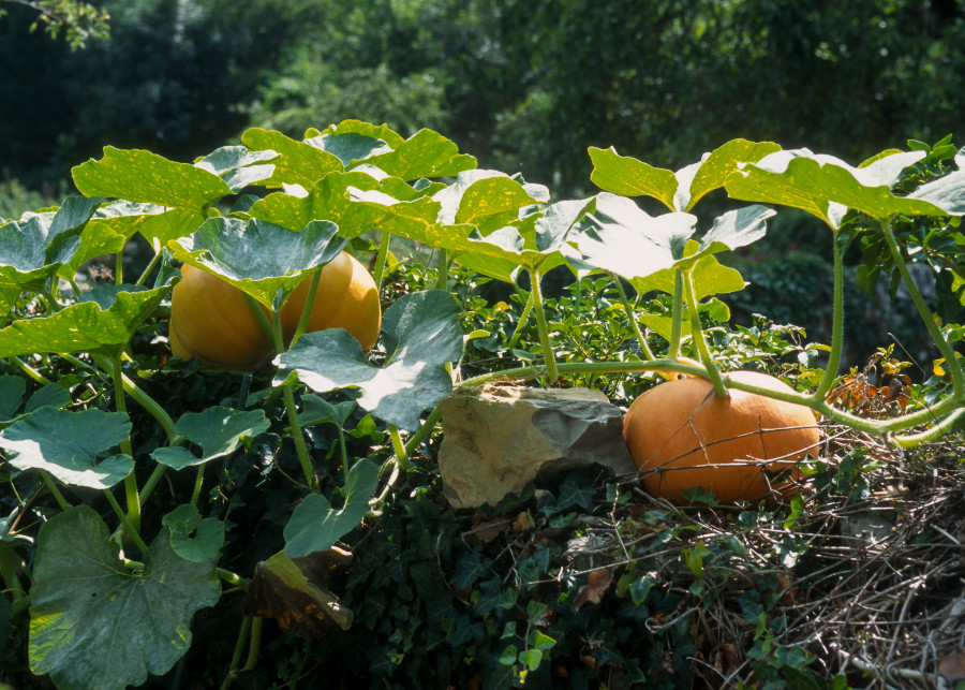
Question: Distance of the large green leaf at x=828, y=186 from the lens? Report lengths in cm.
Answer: 116

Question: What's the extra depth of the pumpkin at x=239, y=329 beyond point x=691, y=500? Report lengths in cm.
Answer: 20

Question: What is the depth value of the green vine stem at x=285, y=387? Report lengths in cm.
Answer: 134

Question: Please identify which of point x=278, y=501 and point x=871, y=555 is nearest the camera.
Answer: point x=871, y=555

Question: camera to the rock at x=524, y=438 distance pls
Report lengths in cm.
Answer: 136

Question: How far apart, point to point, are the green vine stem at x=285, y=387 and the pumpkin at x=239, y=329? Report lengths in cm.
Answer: 22

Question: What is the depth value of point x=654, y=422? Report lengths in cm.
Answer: 140

